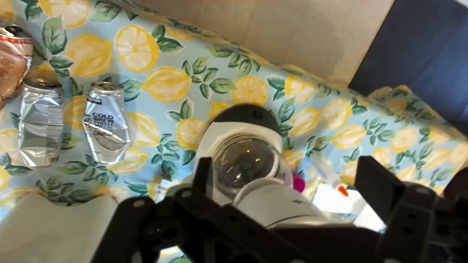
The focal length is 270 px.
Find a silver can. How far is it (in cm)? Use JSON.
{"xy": [41, 110], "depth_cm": 45.1}
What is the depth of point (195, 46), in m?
0.500
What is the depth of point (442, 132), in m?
0.754
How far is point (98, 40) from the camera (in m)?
0.461
